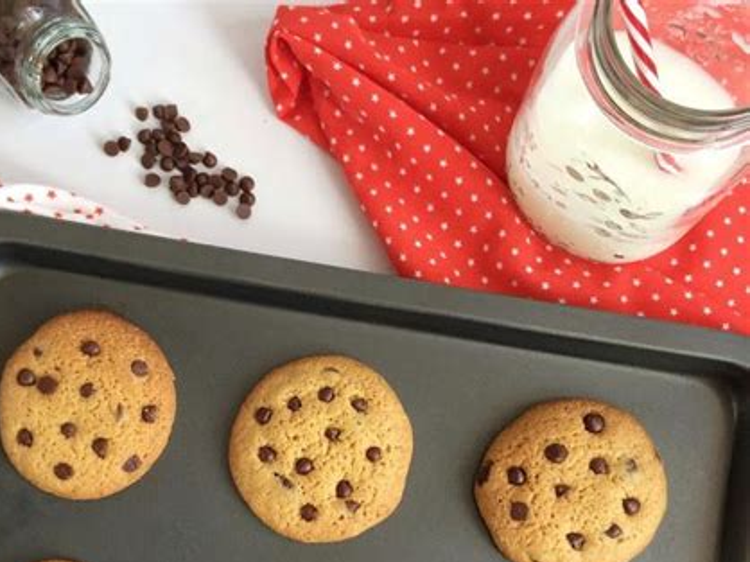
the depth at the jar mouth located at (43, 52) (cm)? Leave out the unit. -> 65.2
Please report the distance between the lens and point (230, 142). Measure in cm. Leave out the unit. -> 68.7
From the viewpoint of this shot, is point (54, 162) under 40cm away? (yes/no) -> no
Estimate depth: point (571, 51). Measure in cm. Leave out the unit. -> 61.3
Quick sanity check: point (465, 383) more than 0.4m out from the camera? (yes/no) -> yes
